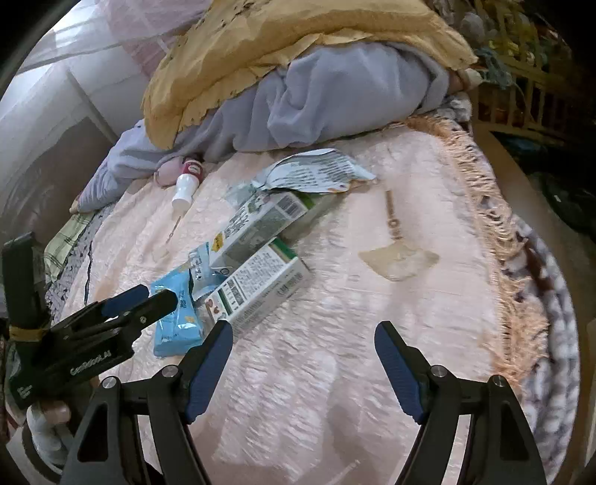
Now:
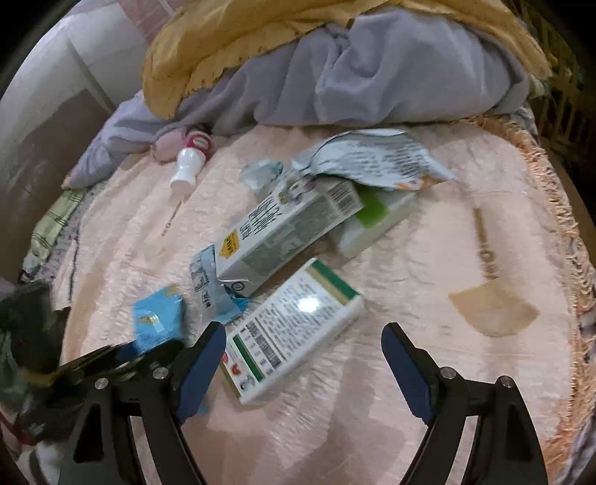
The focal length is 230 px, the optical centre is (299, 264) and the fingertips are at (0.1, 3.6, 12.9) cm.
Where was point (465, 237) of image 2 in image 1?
[377, 213]
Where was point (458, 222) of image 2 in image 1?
[372, 203]
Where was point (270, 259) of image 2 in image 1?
[244, 252]
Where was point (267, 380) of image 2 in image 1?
[234, 314]
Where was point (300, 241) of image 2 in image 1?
[262, 238]
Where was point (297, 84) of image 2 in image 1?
[260, 118]
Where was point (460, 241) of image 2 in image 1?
[373, 216]
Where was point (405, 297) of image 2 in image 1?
[326, 258]
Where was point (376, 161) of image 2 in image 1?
[313, 174]
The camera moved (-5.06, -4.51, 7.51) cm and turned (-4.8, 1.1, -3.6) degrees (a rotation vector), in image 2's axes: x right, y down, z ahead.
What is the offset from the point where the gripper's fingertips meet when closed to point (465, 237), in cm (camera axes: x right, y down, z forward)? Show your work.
Same point in image 1: (377, 213)
Lens distortion: too large to triangulate
Depth ≈ 14.4 cm
Right of the camera ≈ 12.9 cm
Down from the camera ≈ -2.1 cm
Offset = (right, down, depth) − fingertips = (12.9, -2.1, 14.4) − (0.1, 3.6, 12.9) = (12.8, -5.7, 1.5) cm
Between the fingers? no
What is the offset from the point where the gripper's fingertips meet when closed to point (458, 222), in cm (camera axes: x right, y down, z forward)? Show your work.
Same point in image 1: (372, 203)
Lens distortion: too large to triangulate
Depth ≈ 15.0 cm
Right of the camera ≈ 12.7 cm
Down from the camera ≈ -3.4 cm
Offset = (right, down, depth) − fingertips = (12.7, -3.4, 15.0) − (0.1, 3.6, 12.9) = (12.6, -7.0, 2.1) cm
Between the fingers? no
